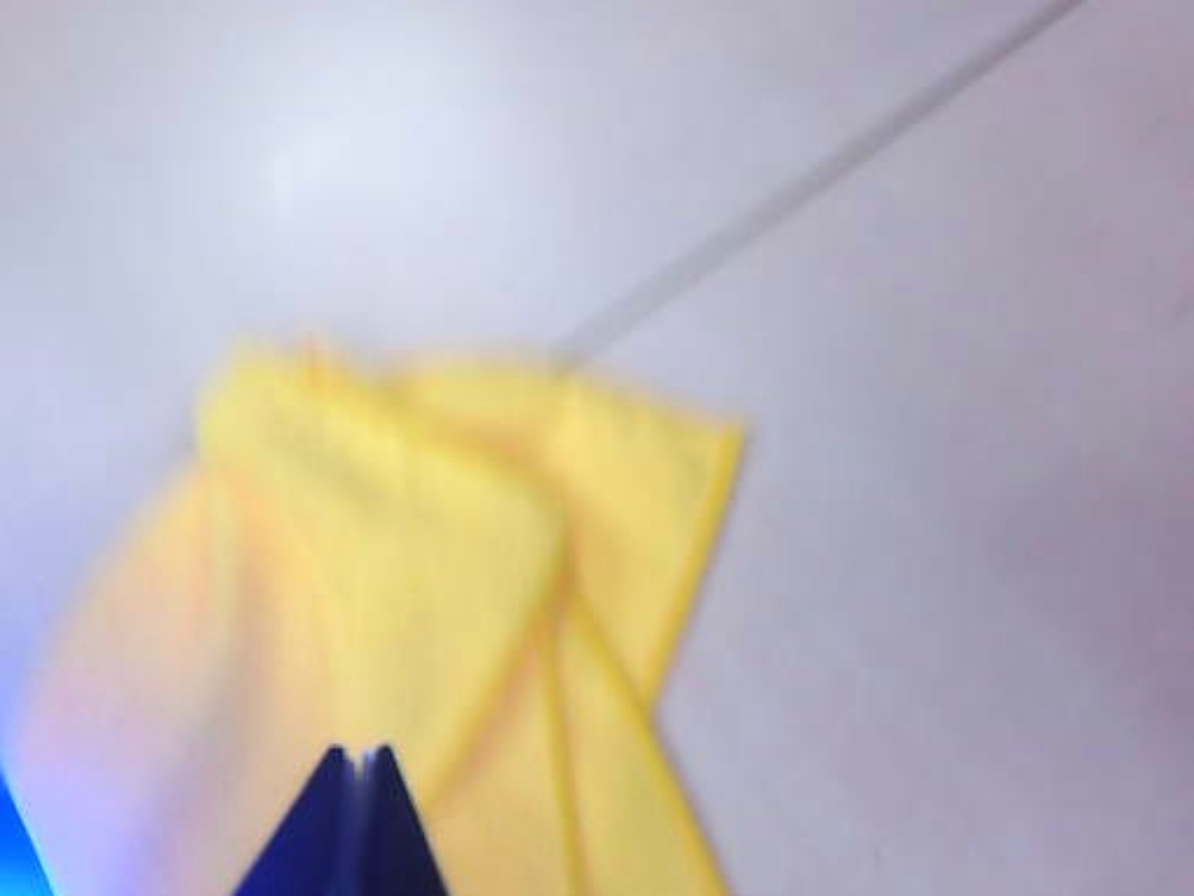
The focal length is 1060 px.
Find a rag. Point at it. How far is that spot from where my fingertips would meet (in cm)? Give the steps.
Where the fingertips would meet: pixel (357, 761), depth: about 9.6 cm
Rag: pixel (446, 608), depth: about 29.4 cm
Forward = object depth - fingertip depth = 29.4 - 9.6 = 19.8 cm
Right of the fingertips: about 0.6 cm
Down from the fingertips: about 3.5 cm
Straight-line distance = sqrt(forward^2 + right^2 + down^2) = sqrt(19.8^2 + 0.6^2 + 3.5^2) = 20.1 cm
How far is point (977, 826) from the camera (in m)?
0.273
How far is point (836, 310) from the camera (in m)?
0.329
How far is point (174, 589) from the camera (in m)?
0.315
